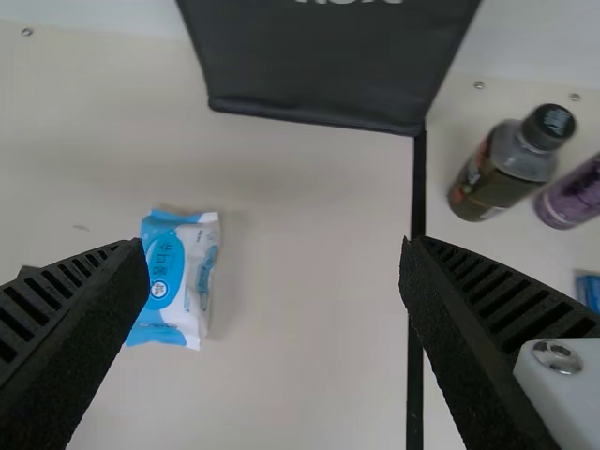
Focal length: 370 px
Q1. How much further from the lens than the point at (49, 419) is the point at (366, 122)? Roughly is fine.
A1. ~427 mm

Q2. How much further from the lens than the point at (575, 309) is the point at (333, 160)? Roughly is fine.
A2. ~415 mm

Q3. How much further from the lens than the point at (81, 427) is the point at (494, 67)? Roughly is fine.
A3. ~168 mm

